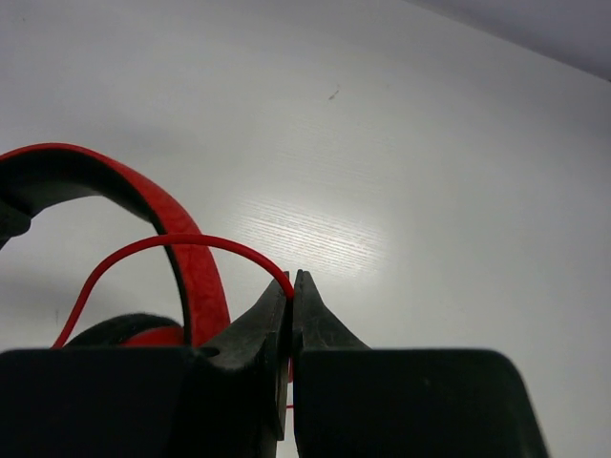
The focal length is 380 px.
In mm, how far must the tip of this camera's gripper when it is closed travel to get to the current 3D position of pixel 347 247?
289

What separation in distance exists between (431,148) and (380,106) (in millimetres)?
87

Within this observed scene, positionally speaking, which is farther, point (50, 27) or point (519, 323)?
point (519, 323)

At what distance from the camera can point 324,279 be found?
0.419m

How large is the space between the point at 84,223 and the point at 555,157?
615 mm

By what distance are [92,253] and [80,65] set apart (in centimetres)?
20.7

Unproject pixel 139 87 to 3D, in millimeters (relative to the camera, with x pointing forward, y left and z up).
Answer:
(414, 186, 160)

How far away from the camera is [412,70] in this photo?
1.685 ft

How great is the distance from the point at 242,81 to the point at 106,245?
240mm

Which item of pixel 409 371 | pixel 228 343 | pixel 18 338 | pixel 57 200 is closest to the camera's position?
pixel 409 371

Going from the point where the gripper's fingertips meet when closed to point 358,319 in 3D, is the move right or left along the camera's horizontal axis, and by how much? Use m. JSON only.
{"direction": "right", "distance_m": 0.062}

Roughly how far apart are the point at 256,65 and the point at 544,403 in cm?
54.0

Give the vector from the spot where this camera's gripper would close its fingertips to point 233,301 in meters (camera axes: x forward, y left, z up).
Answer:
(0.241, 0.071, -0.053)

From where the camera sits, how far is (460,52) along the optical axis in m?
0.544

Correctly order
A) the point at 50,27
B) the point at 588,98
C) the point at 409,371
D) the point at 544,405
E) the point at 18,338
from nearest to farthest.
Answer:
1. the point at 409,371
2. the point at 18,338
3. the point at 50,27
4. the point at 544,405
5. the point at 588,98

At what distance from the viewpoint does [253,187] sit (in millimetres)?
422

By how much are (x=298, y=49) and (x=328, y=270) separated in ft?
0.926

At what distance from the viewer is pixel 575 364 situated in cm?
47.6

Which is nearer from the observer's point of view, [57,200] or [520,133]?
[57,200]

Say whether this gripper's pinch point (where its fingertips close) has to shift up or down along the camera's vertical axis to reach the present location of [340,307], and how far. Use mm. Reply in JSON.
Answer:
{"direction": "down", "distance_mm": 64}

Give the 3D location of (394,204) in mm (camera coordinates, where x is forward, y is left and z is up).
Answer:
(461, -106, 33)

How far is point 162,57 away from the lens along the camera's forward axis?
428 mm

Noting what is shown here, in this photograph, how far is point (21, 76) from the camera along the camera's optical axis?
386 millimetres

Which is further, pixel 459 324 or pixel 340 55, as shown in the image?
pixel 340 55

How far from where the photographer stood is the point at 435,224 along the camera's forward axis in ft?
1.539

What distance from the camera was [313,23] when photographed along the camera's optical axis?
490 mm

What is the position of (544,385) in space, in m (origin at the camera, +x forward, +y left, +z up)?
(0.459, -0.292, -0.189)
